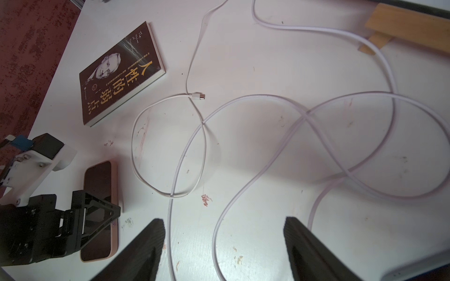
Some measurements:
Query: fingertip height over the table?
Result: about 12.5cm
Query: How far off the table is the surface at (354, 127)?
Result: about 0.0cm
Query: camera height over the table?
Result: about 22.5cm
